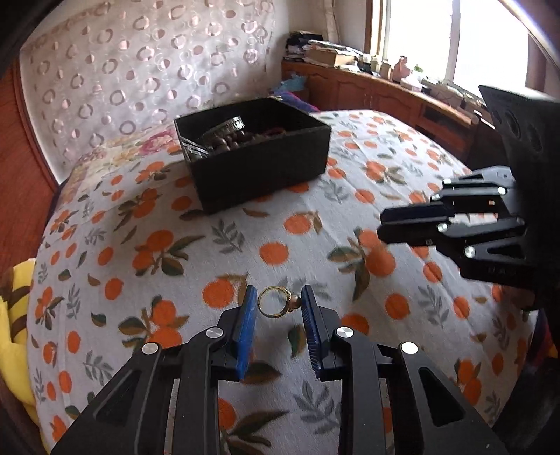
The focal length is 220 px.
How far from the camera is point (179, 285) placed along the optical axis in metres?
0.139

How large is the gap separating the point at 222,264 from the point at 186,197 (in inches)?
3.55

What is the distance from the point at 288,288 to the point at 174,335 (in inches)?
3.22

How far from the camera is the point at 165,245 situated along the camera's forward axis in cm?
16.0

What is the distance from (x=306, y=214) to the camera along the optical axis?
18.0cm

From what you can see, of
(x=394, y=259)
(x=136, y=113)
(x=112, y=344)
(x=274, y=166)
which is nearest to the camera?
(x=112, y=344)

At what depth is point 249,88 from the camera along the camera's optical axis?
1.717 m

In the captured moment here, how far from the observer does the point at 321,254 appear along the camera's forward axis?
0.511ft

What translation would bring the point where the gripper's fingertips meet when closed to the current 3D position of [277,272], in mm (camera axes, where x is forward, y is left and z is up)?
(16, 1, 11)

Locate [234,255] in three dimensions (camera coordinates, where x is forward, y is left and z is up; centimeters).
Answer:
(15.5, 3.3, -1.3)

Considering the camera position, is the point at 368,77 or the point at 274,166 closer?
the point at 274,166

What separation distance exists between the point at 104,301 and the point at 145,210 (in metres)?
0.100

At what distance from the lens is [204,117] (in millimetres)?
216

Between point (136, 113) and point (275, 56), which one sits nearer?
point (136, 113)

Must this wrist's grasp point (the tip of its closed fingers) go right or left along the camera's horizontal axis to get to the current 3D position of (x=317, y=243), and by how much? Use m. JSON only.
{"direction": "right", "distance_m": 0.029}

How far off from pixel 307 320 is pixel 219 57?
215.5 cm

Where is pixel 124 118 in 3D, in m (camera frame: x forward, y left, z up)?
(1.291, 1.354, 1.047)

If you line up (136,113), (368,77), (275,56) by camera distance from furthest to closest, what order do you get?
(275,56) > (136,113) > (368,77)

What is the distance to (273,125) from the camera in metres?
0.250

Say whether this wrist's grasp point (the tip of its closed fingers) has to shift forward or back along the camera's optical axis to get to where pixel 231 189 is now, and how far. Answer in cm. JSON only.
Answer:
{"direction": "forward", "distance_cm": 4.0}

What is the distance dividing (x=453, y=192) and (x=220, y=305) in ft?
0.620

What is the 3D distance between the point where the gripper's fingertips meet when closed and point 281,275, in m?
0.017

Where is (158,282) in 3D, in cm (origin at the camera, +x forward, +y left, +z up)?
(13.9, 8.9, -3.3)

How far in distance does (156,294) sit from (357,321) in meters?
0.139

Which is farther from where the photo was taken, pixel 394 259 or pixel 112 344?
pixel 394 259

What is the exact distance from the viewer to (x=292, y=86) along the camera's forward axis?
152.6 cm

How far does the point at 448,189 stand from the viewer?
0.443 ft
